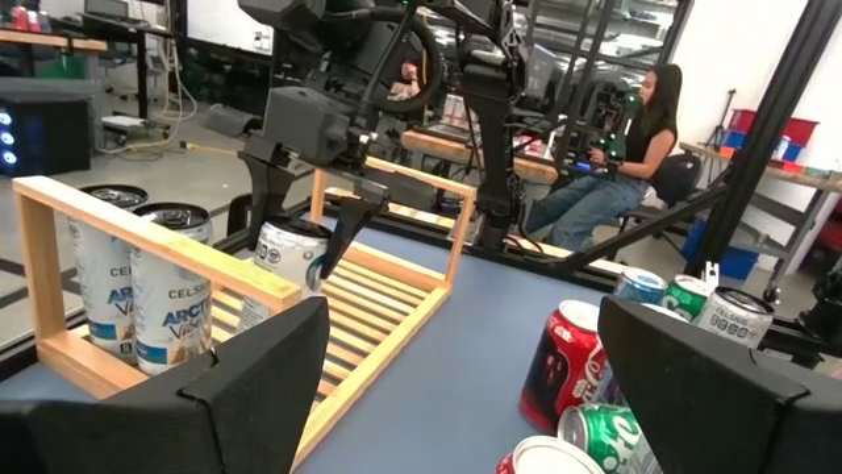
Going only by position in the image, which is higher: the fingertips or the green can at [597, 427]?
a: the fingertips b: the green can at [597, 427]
a
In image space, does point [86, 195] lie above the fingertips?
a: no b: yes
b
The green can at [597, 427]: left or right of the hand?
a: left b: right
b
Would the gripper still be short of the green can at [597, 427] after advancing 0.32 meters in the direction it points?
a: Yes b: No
b
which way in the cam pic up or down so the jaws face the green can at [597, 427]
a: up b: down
b
